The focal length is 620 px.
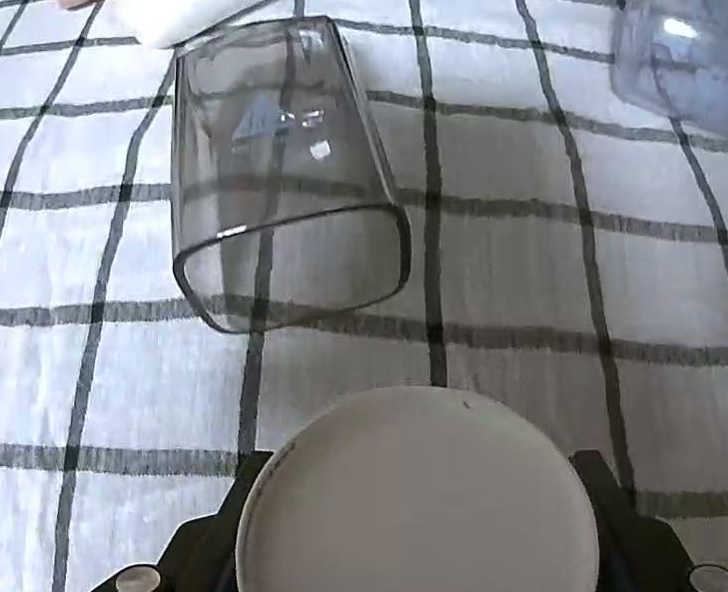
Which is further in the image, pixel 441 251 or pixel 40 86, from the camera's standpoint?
pixel 40 86

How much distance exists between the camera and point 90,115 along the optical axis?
0.825 ft

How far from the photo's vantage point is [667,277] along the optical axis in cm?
20.3

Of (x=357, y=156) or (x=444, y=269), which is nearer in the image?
(x=357, y=156)

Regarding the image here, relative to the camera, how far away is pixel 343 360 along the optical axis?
0.193 metres

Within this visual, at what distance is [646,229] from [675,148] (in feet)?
0.168

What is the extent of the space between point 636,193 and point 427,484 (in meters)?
0.183

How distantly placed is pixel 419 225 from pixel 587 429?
0.299 feet

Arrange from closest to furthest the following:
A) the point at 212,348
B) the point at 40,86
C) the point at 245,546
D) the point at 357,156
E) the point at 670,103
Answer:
the point at 245,546 < the point at 357,156 < the point at 212,348 < the point at 670,103 < the point at 40,86

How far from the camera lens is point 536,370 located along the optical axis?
18.8 cm

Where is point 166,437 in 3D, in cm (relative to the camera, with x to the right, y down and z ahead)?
(-6.3, 4.4, 18.2)

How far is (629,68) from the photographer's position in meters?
0.235

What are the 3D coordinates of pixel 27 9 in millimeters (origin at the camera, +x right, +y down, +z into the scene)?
(-210, -174, 306)

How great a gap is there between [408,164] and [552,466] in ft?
0.543

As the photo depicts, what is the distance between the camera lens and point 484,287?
204mm

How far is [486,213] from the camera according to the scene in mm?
218

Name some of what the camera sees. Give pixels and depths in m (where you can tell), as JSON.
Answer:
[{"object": "paper cup", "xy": [415, 558], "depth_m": 0.078}, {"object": "clear glass tumbler", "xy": [279, 169]}]

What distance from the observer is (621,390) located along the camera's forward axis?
0.184 metres
